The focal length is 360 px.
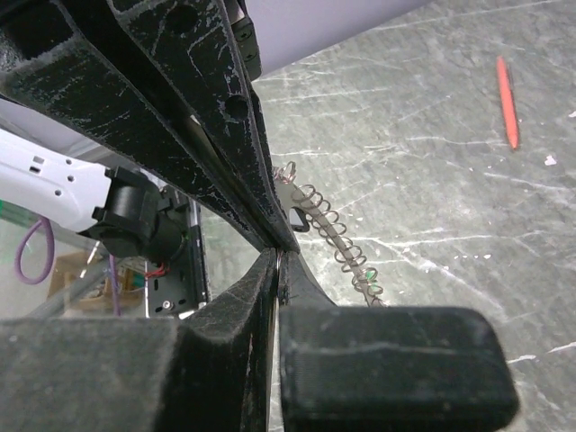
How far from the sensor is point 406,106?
0.48 m

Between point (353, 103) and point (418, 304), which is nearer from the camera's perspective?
point (418, 304)

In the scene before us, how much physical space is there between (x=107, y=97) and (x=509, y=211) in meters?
0.41

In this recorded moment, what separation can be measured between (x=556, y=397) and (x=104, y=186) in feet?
1.55

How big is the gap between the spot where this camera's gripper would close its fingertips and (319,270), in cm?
28.2

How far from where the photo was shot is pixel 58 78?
0.08 metres

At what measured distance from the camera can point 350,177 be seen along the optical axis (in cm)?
46.5

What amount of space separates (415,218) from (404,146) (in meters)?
0.10

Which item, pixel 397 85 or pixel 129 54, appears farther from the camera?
pixel 397 85

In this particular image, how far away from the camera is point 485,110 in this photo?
44.7cm

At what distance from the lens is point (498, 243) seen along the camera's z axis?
0.38 metres

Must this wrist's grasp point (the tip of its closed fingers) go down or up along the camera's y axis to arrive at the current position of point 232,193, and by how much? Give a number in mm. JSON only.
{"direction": "up", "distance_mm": 24}

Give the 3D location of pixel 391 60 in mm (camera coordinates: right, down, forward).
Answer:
(146, -229, 528)

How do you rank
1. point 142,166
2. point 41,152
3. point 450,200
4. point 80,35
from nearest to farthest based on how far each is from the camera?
point 80,35 < point 142,166 < point 41,152 < point 450,200

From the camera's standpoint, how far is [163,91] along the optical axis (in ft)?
0.33

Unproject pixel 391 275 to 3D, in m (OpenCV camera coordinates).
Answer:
(0.108, 0.070, 0.397)

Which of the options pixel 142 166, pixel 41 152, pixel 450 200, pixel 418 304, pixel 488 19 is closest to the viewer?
pixel 142 166

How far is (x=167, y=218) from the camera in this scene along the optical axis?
0.47m

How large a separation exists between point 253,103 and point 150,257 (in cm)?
38.9

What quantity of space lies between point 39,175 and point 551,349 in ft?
1.63

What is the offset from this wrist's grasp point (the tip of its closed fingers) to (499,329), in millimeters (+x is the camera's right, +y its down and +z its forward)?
(204, 97, 194)

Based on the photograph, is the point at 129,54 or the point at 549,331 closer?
the point at 129,54

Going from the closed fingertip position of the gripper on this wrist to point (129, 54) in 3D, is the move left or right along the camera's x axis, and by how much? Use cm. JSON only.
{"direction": "left", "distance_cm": 3.7}

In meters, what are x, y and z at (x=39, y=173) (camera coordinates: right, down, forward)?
(-0.234, -0.037, 0.320)

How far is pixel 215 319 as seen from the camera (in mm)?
75

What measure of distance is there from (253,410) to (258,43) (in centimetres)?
61.2

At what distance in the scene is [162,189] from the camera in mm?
539
